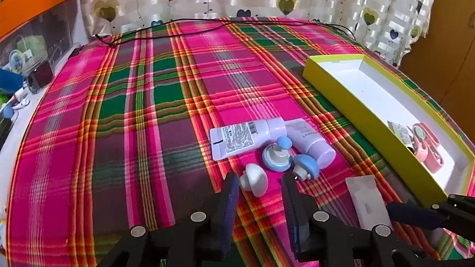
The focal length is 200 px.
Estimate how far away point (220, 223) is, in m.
0.074
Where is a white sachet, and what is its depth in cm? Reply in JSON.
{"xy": [367, 200], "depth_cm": 15.7}
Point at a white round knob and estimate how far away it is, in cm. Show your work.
Location: (254, 179)
Edges: (249, 191), (262, 168)
Apparent size = √((262 - 249)² + (191 - 168)²) = 26 px
Real size ≈ 2.0 cm
Depth = focal length × real size / apparent size = 200 × 2.0 / 26 = 15.4 cm
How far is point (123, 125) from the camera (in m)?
0.184
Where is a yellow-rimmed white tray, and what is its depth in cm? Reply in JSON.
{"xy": [372, 126], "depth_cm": 20.7}
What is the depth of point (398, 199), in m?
0.164
